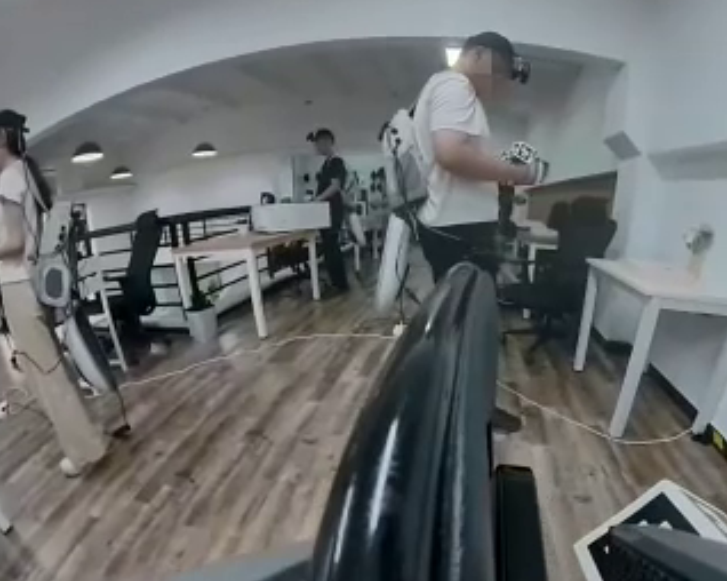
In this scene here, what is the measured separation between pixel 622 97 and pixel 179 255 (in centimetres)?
363.6

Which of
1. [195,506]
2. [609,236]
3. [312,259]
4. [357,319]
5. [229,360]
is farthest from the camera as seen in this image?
[312,259]

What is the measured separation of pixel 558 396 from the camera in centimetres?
172.2

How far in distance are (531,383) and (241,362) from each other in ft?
6.86

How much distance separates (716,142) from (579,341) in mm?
1476

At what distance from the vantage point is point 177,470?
61.14 inches

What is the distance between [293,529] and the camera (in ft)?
3.76

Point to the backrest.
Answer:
(417, 449)

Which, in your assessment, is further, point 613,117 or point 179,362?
point 179,362

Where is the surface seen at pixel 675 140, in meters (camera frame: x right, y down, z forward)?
(1.750, -1.042, 1.508)

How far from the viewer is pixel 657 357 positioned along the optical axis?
171.4cm

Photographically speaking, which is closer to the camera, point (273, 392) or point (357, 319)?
point (273, 392)

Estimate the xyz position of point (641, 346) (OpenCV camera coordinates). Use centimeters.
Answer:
(118.0, 20.3, 115.6)

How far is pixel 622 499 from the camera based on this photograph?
921 mm

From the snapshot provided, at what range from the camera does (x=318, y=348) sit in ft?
9.10

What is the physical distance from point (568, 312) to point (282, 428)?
2090 millimetres

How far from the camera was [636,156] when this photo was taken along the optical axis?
196.3cm

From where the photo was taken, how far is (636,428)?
130.3 centimetres
